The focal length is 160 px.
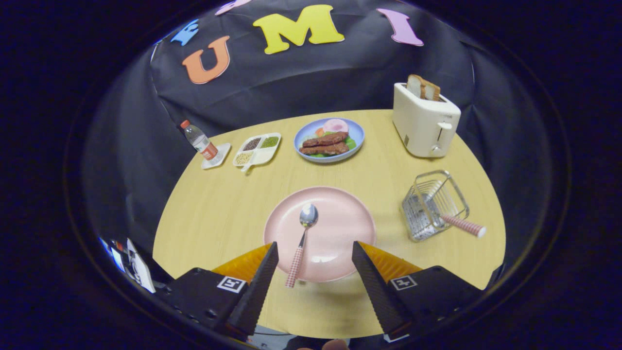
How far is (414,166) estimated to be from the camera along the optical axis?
32.5cm

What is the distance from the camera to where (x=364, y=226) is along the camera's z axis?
0.824 feet

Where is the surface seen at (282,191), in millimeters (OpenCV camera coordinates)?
(-77, 36, 356)

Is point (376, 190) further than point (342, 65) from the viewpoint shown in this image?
No

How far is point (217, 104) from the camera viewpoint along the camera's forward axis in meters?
0.615

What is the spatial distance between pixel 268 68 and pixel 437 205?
79.1cm

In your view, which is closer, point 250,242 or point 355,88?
point 250,242

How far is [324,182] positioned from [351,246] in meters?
0.173

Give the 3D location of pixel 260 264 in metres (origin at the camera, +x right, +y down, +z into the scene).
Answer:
(-0.041, 0.074, 0.094)

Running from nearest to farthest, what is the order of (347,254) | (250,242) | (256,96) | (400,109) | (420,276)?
(420,276)
(347,254)
(250,242)
(400,109)
(256,96)

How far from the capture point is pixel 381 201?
28.6 centimetres

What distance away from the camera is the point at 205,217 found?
1.121 ft

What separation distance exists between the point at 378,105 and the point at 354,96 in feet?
0.388

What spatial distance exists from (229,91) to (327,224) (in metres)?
0.791

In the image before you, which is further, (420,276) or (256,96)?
(256,96)

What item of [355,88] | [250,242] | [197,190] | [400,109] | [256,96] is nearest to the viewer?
[250,242]

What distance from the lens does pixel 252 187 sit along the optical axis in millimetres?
382

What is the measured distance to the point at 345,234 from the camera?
254 millimetres

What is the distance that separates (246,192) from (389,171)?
355mm

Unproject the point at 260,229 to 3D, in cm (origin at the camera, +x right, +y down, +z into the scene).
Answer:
(-11.5, 12.2, 29.6)

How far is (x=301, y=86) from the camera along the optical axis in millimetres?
561

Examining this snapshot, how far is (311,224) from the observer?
275mm

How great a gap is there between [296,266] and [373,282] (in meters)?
0.171
